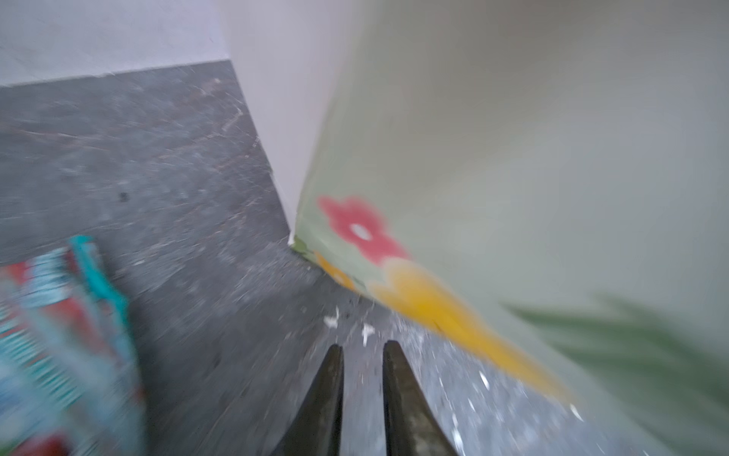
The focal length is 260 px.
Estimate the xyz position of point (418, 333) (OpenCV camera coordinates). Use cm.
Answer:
(3.7, 7.4, 17.2)

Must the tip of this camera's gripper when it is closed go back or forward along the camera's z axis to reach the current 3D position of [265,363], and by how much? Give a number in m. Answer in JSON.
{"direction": "forward", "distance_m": 0.053}

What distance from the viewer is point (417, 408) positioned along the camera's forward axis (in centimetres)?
6.4

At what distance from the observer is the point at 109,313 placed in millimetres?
135

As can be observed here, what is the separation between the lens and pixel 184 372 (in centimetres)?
13.9

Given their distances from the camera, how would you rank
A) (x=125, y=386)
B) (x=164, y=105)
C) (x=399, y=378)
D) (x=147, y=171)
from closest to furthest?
(x=399, y=378) → (x=125, y=386) → (x=147, y=171) → (x=164, y=105)

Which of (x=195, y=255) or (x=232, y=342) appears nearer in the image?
(x=232, y=342)

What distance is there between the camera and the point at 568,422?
0.16 meters

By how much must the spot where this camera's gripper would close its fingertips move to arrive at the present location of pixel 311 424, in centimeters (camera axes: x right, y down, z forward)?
(-1.2, -0.5, -3.4)

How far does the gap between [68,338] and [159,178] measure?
0.407 ft

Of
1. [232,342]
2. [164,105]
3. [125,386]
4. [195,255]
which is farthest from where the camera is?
[164,105]

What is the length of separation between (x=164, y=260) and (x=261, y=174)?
95 mm

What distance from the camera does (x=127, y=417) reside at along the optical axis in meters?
0.11

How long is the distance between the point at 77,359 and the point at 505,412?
0.734ft

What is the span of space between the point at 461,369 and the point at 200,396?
0.15 m

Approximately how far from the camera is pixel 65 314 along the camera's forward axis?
4.90 inches

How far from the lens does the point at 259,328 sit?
157mm

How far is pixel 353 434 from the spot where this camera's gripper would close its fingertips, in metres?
0.07

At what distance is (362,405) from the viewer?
5.67 inches

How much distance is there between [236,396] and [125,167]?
0.19 meters

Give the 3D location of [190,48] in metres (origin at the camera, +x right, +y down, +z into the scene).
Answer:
(-0.221, -0.198, 0.324)

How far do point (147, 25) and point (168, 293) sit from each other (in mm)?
305

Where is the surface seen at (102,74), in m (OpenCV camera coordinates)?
(-0.284, -0.143, 0.276)

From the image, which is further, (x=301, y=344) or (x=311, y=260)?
(x=311, y=260)

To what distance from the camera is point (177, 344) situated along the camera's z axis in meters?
0.14

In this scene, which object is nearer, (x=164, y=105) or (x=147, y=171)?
(x=147, y=171)

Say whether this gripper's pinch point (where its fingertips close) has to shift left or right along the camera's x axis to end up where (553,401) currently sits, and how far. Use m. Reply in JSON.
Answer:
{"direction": "right", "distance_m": 0.120}
